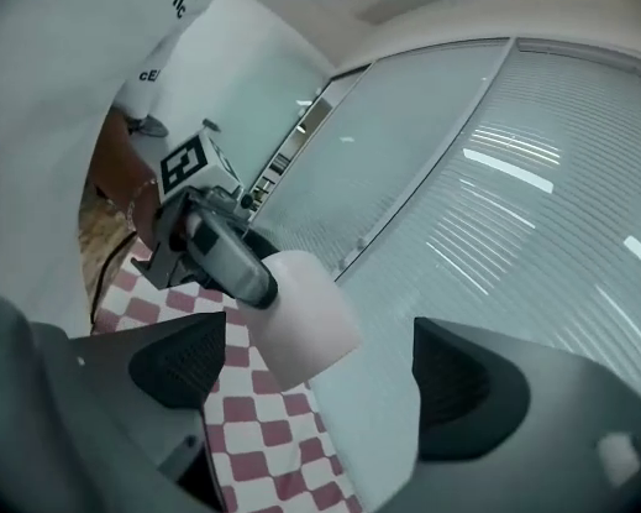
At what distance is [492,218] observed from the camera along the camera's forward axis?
1.209 feet

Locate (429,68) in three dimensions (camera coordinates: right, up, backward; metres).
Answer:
(0.595, 0.983, -0.617)

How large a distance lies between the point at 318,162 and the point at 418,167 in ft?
2.329

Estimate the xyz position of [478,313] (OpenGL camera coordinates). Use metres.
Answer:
(0.354, -0.139, -0.347)

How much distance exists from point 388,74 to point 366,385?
64.72 inches

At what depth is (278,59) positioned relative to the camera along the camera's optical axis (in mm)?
1458

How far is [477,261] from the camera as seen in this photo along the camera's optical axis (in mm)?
378

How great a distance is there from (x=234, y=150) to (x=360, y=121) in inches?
70.42

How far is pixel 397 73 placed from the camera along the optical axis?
804mm

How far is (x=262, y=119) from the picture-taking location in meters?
1.855

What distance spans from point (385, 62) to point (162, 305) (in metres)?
1.963

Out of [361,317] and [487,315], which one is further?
[361,317]

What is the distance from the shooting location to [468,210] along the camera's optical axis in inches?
16.45

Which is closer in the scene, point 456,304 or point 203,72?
point 456,304

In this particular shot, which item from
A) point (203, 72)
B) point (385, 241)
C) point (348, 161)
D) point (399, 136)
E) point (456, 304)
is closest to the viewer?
point (456, 304)

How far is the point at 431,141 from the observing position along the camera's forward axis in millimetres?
536

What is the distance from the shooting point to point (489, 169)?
1.266 feet

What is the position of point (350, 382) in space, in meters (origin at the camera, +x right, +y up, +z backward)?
(0.086, -0.377, -0.512)

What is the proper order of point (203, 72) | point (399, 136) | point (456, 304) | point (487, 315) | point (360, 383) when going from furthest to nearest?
point (203, 72) → point (399, 136) → point (360, 383) → point (456, 304) → point (487, 315)

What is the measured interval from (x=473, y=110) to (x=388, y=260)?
620 mm

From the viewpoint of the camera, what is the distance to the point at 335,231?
0.765 meters

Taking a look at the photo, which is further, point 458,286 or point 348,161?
point 348,161

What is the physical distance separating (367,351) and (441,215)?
17.49 inches
